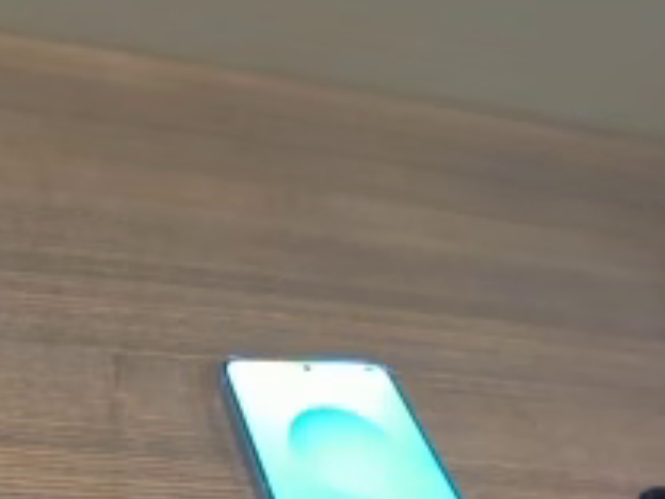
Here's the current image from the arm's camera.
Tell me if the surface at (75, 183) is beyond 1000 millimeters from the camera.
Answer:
Nope
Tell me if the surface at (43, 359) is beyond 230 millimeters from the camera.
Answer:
Yep
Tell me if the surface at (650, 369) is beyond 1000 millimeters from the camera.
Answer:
Nope
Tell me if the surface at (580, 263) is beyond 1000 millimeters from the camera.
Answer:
Nope
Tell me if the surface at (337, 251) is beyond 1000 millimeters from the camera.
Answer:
Nope
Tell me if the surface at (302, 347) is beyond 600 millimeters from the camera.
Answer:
Nope
